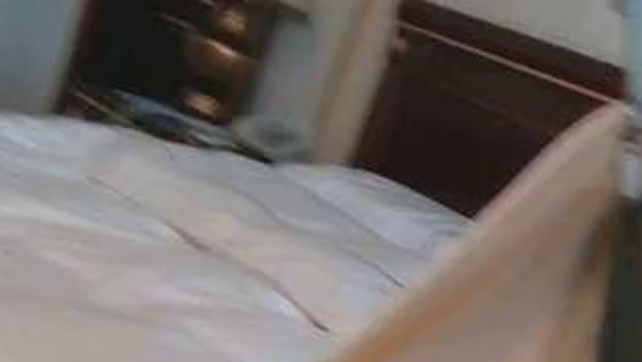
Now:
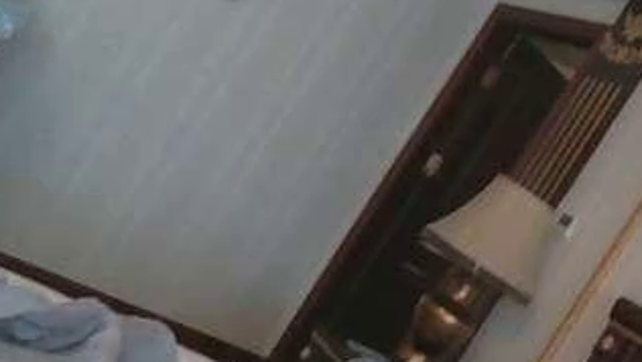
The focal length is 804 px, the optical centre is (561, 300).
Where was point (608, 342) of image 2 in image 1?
[403, 45]
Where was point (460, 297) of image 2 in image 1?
[231, 26]
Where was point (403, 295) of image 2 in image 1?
[174, 50]
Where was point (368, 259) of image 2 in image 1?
[121, 15]
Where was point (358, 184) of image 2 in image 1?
out of view
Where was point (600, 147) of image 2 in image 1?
out of view
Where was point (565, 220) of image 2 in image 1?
out of view
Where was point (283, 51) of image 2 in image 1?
out of view
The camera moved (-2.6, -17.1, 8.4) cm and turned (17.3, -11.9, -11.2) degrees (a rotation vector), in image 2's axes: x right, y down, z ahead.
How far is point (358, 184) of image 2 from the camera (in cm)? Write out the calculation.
Match in image 1: out of view, so can't triangulate
Depth by eye ≈ 370.3 cm
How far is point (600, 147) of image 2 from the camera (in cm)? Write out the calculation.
Match in image 1: out of view, so can't triangulate
Depth by eye ≈ 290.9 cm
